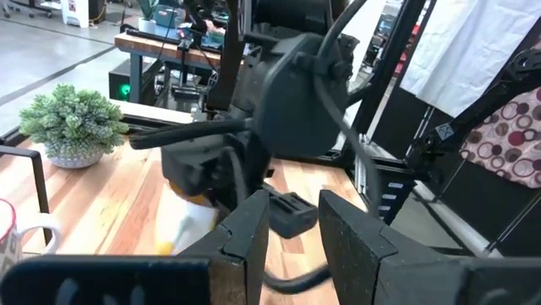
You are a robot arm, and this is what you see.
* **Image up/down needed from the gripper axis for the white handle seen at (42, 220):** Down.
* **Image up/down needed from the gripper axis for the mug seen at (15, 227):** Down.
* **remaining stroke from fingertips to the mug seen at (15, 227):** 9 cm.
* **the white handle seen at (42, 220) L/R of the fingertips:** Left.
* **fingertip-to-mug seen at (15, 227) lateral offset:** Left 22 cm.
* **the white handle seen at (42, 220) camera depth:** 24 cm.
